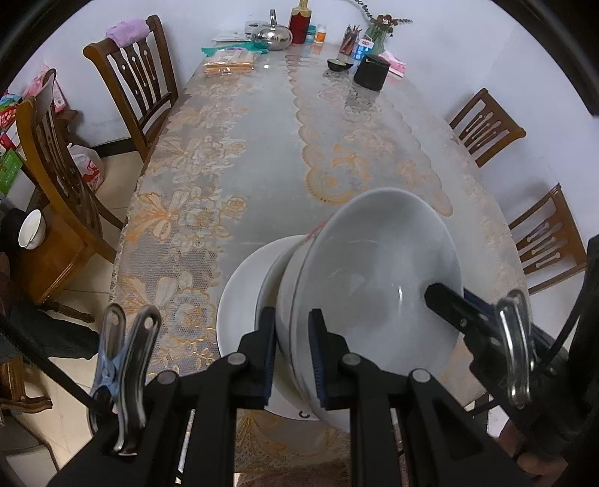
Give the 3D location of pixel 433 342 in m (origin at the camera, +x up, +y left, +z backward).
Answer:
(-0.059, -0.097, -0.125)

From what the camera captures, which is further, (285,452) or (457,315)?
(285,452)

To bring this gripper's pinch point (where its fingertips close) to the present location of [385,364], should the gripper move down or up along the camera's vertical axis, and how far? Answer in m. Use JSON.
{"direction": "down", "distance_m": 0.041}

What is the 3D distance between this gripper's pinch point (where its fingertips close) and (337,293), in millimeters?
34

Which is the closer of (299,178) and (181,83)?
(299,178)

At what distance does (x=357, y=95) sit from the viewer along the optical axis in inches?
18.95

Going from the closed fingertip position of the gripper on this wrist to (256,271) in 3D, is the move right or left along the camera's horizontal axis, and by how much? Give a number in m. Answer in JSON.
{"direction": "left", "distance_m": 0.030}

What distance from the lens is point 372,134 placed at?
15.97 inches

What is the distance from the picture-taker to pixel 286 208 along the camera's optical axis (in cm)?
29.5

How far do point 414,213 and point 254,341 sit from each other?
0.11 meters

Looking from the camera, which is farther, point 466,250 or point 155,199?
point 466,250

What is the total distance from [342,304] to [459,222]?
1.223ft

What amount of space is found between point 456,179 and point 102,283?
1.44 m

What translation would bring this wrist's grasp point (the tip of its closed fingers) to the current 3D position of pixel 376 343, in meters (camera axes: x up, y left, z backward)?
(-0.027, -0.061, -0.016)

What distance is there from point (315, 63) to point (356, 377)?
0.83 metres

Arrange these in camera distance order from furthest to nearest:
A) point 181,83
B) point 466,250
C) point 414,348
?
point 181,83 → point 466,250 → point 414,348

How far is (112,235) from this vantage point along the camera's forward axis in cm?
96.7

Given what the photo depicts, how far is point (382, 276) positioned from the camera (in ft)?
0.48

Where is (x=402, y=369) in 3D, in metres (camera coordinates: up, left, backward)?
(-0.079, -0.078, -0.132)

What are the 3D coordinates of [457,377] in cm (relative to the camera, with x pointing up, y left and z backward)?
(-17.8, -24.6, -23.4)

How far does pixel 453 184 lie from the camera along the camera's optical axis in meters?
0.40

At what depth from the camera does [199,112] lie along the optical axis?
1.181 feet

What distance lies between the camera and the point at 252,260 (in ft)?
0.69

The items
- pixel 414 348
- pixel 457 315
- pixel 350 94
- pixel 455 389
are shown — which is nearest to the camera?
pixel 457 315

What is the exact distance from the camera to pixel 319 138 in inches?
14.43

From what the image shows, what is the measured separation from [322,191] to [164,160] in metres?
0.25

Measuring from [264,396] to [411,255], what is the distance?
125 millimetres
